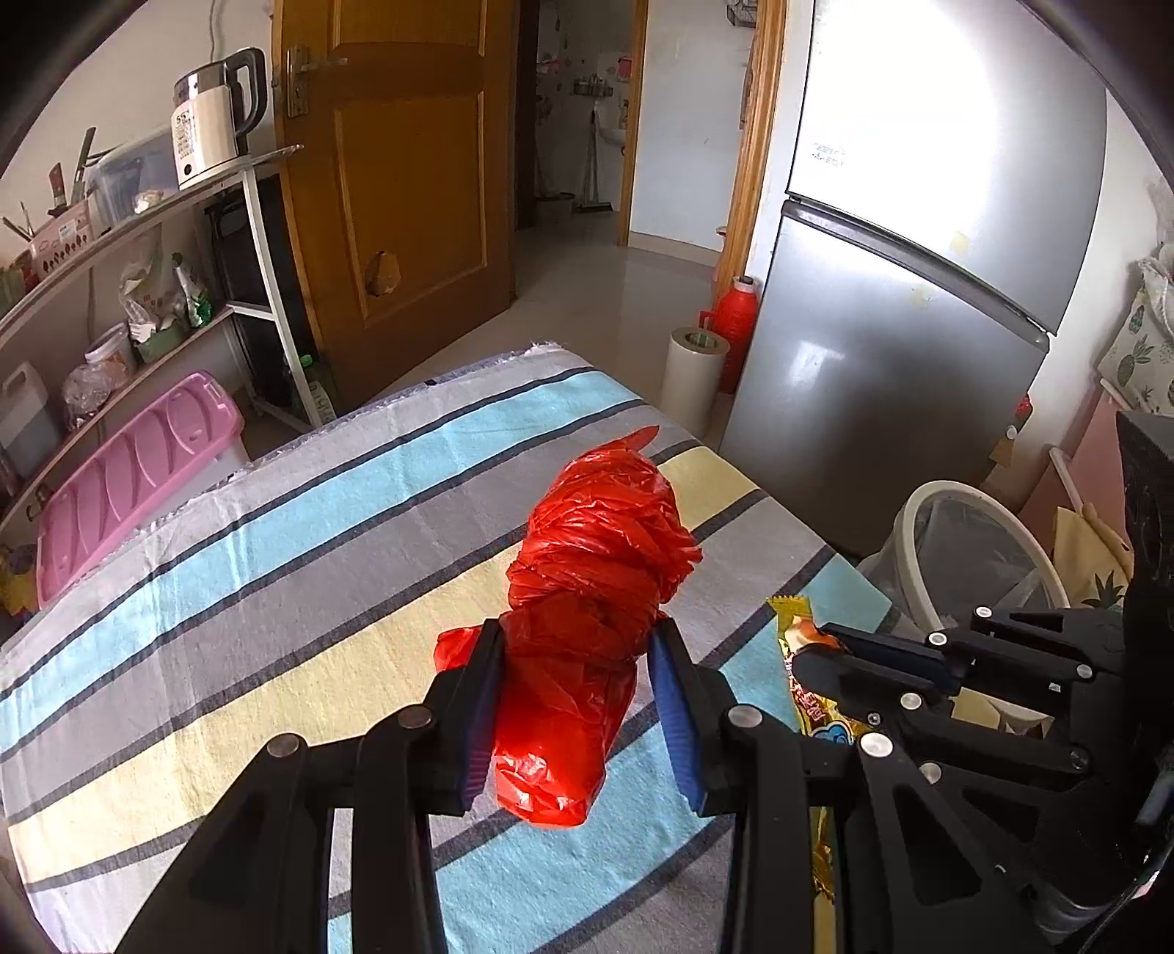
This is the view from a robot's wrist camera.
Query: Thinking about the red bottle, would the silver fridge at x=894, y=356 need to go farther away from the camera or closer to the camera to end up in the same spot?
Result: farther
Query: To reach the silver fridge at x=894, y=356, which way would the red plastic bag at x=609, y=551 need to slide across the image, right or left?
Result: right
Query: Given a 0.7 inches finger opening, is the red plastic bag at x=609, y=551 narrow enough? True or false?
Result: False.
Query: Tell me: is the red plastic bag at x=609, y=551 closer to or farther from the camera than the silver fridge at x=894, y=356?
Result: closer
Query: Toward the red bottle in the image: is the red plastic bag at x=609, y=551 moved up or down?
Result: up
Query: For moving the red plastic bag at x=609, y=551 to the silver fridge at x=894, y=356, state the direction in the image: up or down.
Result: up
